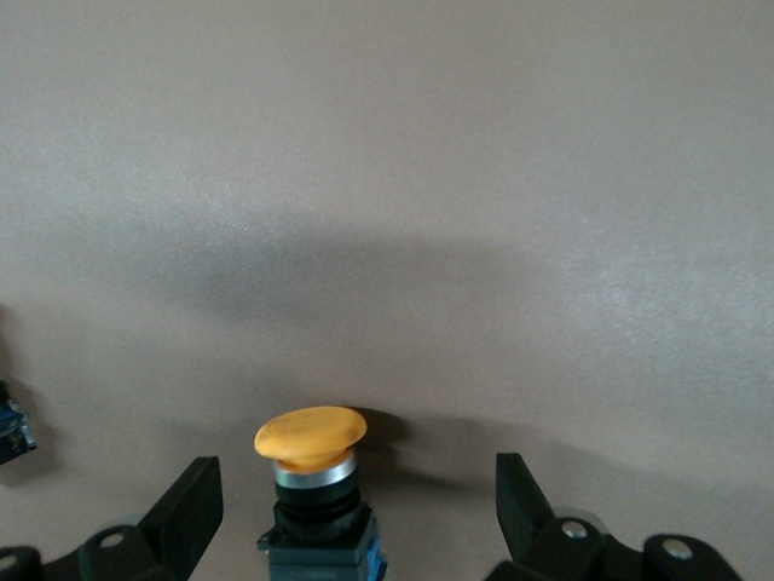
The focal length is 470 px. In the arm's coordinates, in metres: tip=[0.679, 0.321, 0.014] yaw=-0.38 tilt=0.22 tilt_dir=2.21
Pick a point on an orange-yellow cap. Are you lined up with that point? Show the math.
Orange-yellow cap: at (311, 432)
Where the gripper would land: (358, 462)
Error right in the picture ~ -0.013 m
Error up in the picture ~ 0.013 m
Picture right, in the arm's axes = (cos(yaw), sin(yaw)) = (cos(-0.38), sin(-0.38)) = (0.929, -0.371)
Picture up, in the arm's axes = (-sin(yaw), cos(yaw)) = (0.371, 0.929)
Move = error right * picture right + error up * picture up = -0.013 * (0.929, -0.371) + 0.013 * (0.371, 0.929) = (-0.007, 0.017) m
New position = tip + move = (0.679, 0.321) + (-0.007, 0.017) = (0.672, 0.338) m
Length of the move = sqrt((-0.007)**2 + 0.017**2) = 0.018 m
Lined up (within 0.02 m)? 0.018 < 0.02, so yes
